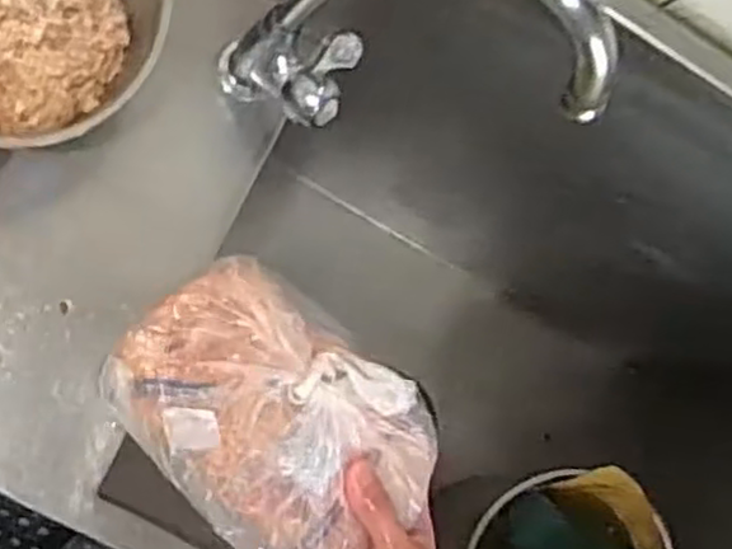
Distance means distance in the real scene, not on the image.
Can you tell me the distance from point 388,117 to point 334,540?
1.172ft

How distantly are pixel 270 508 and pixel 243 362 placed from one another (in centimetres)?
8.6

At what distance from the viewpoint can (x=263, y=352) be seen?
50.3cm

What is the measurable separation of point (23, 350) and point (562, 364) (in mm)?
543

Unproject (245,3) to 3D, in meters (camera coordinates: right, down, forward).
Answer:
(-0.085, -0.183, 0.617)

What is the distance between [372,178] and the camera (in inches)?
31.45

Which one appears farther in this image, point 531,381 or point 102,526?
point 531,381

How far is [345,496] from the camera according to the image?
1.672 ft

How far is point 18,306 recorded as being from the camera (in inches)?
20.49

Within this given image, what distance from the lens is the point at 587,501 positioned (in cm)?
81.1

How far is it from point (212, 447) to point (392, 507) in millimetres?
111

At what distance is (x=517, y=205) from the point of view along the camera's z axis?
32.72 inches

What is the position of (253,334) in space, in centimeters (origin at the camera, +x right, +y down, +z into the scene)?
(-6.5, 3.4, 50.5)

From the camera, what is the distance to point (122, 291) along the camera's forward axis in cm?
55.6

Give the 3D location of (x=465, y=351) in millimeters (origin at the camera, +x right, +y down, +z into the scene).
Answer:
(91, 79, 920)

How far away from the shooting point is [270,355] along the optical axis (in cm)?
50.3

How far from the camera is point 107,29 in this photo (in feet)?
1.744

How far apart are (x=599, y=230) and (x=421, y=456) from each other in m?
0.362

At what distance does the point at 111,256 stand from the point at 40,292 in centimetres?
5.5

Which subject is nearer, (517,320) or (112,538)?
(112,538)
